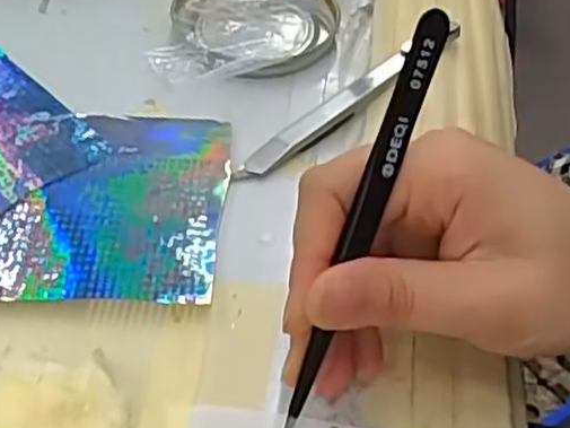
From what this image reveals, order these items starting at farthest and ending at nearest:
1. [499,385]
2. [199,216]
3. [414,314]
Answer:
[199,216], [499,385], [414,314]

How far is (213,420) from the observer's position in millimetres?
252

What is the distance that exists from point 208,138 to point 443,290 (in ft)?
0.475

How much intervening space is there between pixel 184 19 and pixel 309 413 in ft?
0.676

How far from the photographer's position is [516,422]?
258 millimetres

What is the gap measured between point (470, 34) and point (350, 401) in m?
0.202

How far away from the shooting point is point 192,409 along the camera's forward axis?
0.254 m

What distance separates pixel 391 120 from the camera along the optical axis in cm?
22.8

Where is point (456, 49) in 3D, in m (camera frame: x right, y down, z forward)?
(0.080, -0.077, 0.382)

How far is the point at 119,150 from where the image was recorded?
12.95 inches

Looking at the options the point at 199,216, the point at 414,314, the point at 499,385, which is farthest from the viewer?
the point at 199,216

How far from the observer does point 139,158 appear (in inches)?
12.88

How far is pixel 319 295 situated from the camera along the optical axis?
0.219m

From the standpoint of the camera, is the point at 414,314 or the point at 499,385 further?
the point at 499,385

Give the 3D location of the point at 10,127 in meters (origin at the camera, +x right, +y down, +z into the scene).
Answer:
(-0.112, -0.035, 0.331)

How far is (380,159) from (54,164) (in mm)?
149

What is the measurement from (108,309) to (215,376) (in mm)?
43

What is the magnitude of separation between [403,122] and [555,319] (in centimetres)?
7.3

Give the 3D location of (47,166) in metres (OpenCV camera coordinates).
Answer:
(-0.094, -0.018, 0.319)

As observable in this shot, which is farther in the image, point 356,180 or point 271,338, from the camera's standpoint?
point 271,338

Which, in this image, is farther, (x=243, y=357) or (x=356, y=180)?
(x=243, y=357)

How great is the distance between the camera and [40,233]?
29.6cm

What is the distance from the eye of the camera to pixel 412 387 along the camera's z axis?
0.865 feet
